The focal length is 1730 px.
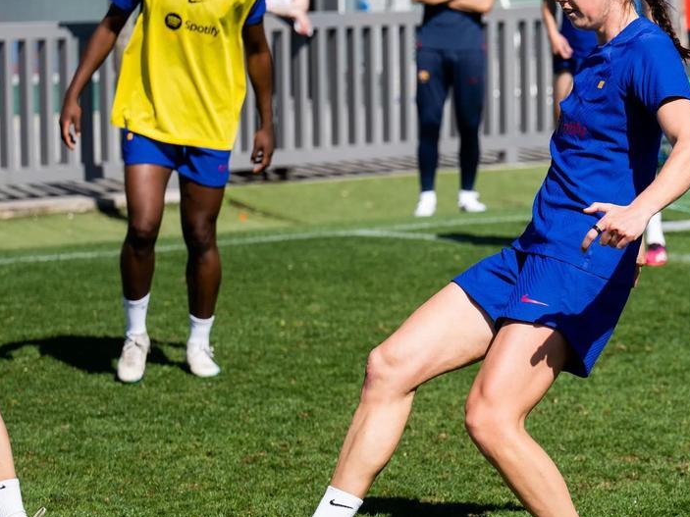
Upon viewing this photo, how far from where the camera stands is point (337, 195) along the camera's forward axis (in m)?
15.2

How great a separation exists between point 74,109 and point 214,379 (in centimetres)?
138

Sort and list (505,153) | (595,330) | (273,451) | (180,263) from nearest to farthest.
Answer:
(595,330), (273,451), (180,263), (505,153)

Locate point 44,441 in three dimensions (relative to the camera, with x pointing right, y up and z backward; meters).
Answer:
(-1.19, -0.72, -6.81)

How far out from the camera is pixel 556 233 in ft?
15.2

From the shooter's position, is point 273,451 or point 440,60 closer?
point 273,451

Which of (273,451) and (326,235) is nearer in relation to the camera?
(273,451)

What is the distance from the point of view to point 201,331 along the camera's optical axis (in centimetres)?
799

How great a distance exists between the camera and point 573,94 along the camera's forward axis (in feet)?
15.3

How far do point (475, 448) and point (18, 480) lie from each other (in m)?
1.82

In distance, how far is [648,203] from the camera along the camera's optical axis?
13.8 feet

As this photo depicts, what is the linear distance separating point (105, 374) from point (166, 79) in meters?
1.41

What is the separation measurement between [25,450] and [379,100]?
9843 mm

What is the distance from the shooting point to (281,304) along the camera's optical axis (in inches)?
380

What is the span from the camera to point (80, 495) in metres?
6.04

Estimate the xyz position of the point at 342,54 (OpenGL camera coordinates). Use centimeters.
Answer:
(-3, 186, -1572)

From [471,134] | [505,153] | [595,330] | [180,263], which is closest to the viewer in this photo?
[595,330]

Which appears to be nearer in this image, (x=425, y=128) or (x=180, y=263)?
(x=180, y=263)

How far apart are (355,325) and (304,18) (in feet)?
22.0

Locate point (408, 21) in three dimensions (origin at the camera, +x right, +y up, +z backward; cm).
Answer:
(60, 223, -1623)

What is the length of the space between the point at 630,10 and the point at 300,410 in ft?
10.0

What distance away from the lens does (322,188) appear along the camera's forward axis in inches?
607

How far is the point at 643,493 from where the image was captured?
5929 mm
